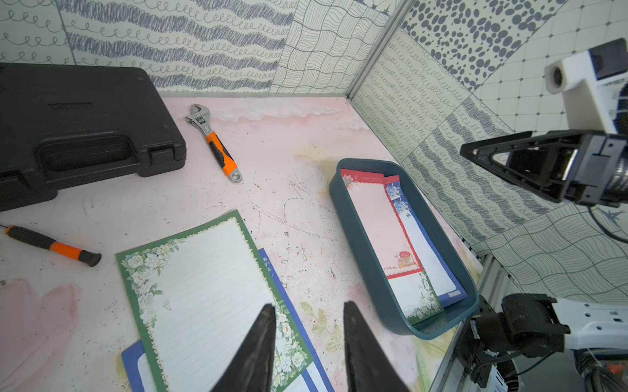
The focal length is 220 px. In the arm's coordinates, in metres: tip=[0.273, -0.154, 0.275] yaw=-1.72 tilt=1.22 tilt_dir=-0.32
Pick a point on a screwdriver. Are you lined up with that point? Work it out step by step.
Screwdriver: pixel (51, 245)
Where the gripper would land if it went straight down: (226, 366)
Gap right in the image ~ -0.225 m
Gap up in the image ~ 0.100 m
Image right, in the arm's axes = (cos(yaw), sin(yaw)) = (cos(-1.72), sin(-1.72)) = (-0.149, -0.989)
Image up, in the arm's axes = (-sin(yaw), cos(yaw)) = (0.989, -0.149)
Move = gap right * image right + gap up * image up = -0.225 * (-0.149, -0.989) + 0.100 * (0.989, -0.149) = (0.132, 0.208) m
Goal = tip + move = (0.273, -0.154) + (0.132, 0.208) = (0.405, 0.054) m
Distance to move = sqrt(0.132**2 + 0.208**2) = 0.246 m
Lined up (within 0.02 m)? 0.246 >= 0.02, so no
